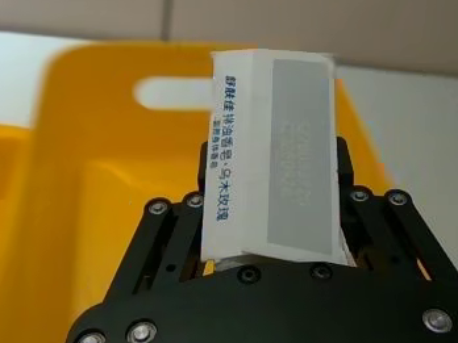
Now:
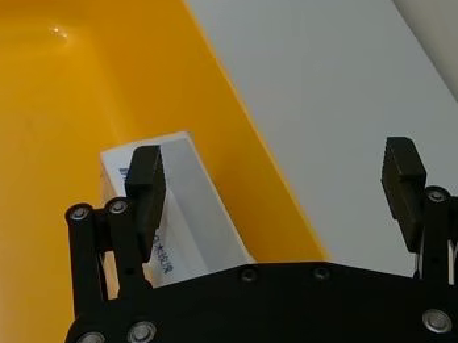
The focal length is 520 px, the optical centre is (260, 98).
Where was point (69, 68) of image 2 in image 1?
hidden
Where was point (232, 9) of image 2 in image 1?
[431, 169]
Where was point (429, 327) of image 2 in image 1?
on the gripper
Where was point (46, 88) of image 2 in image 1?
hidden
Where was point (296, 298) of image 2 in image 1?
on the gripper
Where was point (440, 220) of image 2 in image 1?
on the gripper
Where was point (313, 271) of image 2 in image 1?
on the gripper
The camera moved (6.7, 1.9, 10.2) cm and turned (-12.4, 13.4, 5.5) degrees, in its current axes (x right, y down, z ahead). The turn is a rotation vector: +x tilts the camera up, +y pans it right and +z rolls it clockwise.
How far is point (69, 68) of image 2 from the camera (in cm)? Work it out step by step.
Match in image 1: hidden, so can't triangulate
Estimated depth ≈ 33.0 cm
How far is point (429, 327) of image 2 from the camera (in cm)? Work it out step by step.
Match in image 1: it moves with the camera, so can't triangulate
Estimated depth ≈ 10.8 cm
